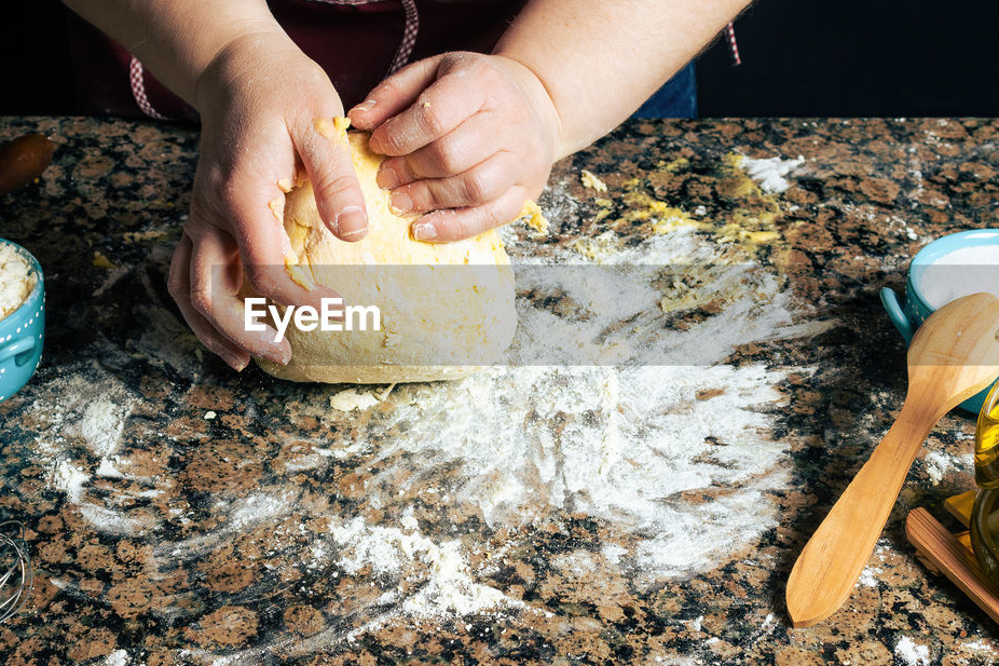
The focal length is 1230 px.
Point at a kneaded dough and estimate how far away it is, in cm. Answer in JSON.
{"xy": [397, 281], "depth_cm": 67.3}
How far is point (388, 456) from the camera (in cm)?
66.2
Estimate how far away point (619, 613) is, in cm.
58.2
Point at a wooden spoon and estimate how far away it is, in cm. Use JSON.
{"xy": [877, 484], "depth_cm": 61.3}
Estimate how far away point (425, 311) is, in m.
0.68
